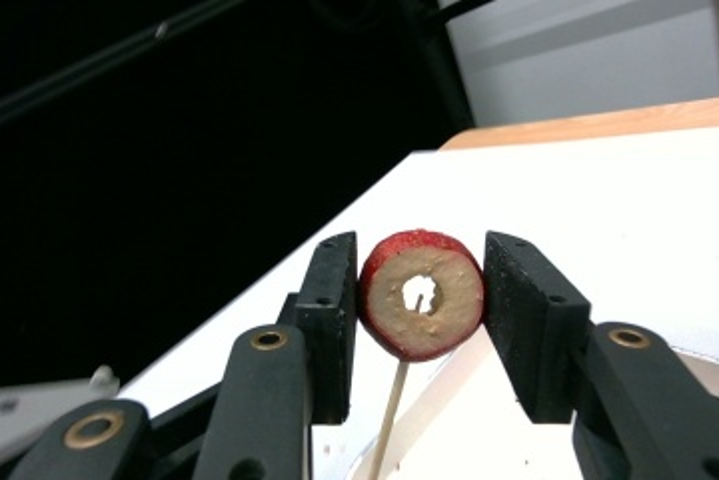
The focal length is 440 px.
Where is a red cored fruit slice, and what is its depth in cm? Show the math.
Position in the image: (416, 335)
Edge pixels: (422, 231), (422, 361)
Size in the image = 361 - 231 = 130 px
True size: about 2.5 cm
Depth = focal length * true size / size in the image = 440 * 2.5 / 130 = 8.5 cm
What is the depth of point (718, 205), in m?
0.27
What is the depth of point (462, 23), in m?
1.65
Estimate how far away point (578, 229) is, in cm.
31.3
